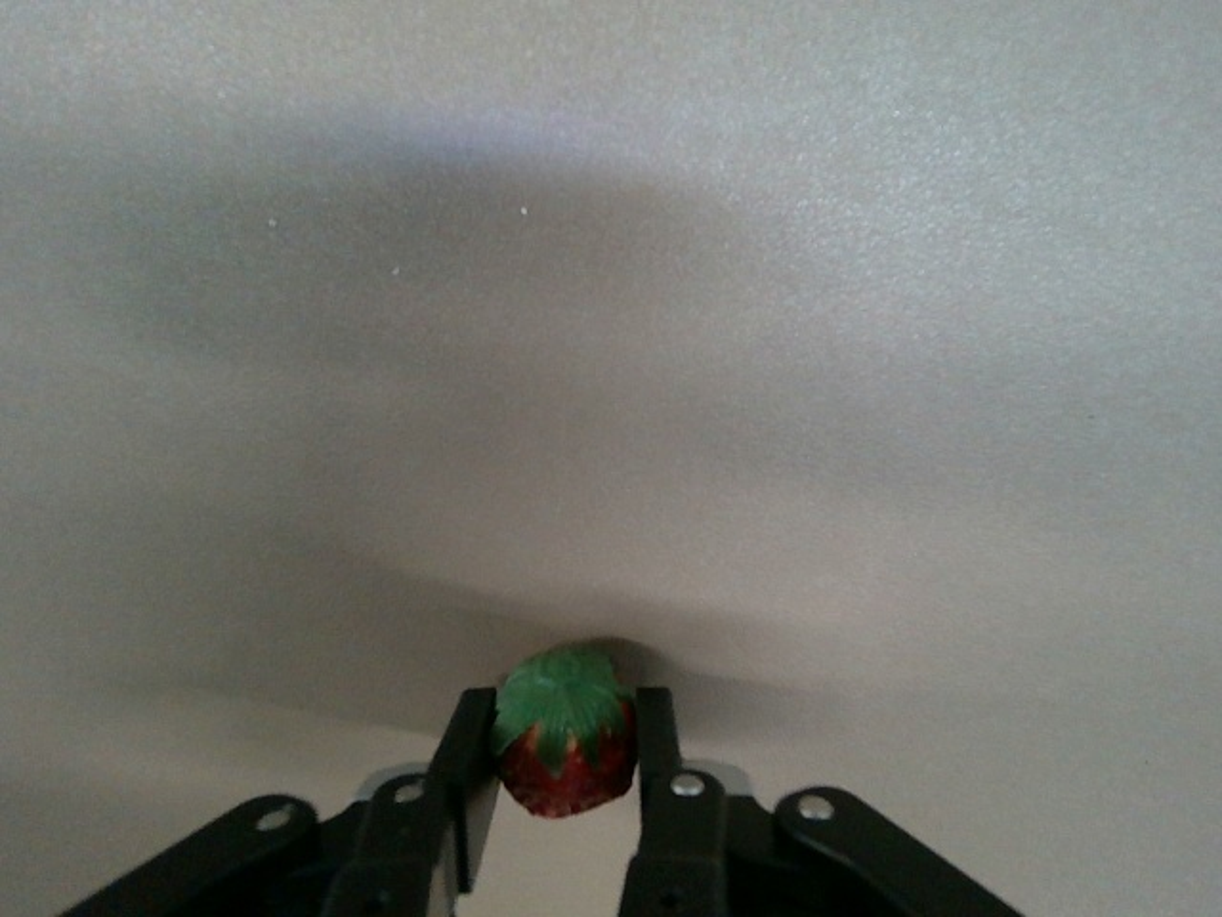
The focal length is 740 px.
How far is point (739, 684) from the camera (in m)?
0.160
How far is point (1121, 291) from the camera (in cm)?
13.1
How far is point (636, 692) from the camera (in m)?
0.157
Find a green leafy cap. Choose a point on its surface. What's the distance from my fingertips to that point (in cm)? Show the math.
Where the fingertips would meet: pixel (567, 730), depth: about 16.4 cm
Green leafy cap: pixel (566, 688), depth: about 14.4 cm
Forward = object depth - fingertip depth = 14.4 - 16.4 = -2.0 cm
Right of the fingertips: about 0.1 cm
Down from the fingertips: about -1.5 cm
Distance = sqrt(forward^2 + right^2 + down^2) = sqrt((-2.0)^2 + 0.1^2 + (-1.5)^2) = 2.5 cm
